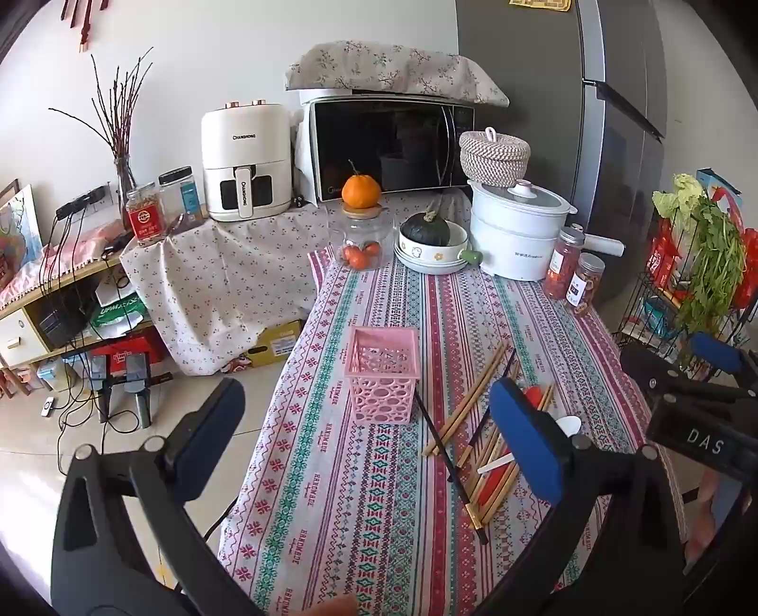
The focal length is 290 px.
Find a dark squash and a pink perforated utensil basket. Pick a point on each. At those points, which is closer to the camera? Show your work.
Dark squash: at (425, 227), depth ≈ 56.8 cm
Pink perforated utensil basket: at (374, 394), depth ≈ 29.8 cm
Compare the depths: 29.8 < 56.8
Closer: pink perforated utensil basket
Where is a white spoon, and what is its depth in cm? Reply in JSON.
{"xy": [569, 424], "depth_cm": 28.2}
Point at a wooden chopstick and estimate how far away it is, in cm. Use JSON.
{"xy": [451, 420], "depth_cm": 32.5}
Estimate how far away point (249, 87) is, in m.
0.67
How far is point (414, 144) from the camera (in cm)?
65.7
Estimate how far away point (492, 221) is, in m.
0.53
